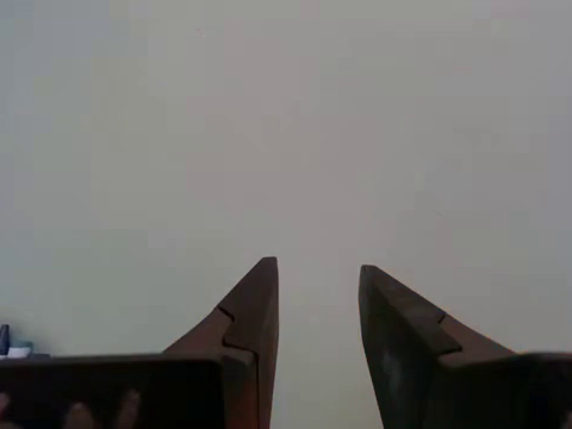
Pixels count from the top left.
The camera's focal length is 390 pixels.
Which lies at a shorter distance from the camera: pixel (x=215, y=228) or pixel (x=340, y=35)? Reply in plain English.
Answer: Of pixel (x=215, y=228) and pixel (x=340, y=35), the one in front from the camera's view is pixel (x=215, y=228).
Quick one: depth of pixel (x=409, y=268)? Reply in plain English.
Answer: Pixel (x=409, y=268) appears at a camera distance of 8.8in.
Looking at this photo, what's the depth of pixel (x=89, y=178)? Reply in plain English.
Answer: Pixel (x=89, y=178) appears at a camera distance of 8.2in.
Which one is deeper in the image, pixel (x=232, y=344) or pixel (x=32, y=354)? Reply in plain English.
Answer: Of pixel (x=32, y=354) and pixel (x=232, y=344), the one with the larger depth is pixel (x=32, y=354).
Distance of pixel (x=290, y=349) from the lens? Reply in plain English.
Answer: Pixel (x=290, y=349) has a depth from the camera of 7.8in.
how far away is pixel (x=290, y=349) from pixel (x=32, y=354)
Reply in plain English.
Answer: The real-world distance between pixel (x=32, y=354) and pixel (x=290, y=349) is approximately 4.8in.
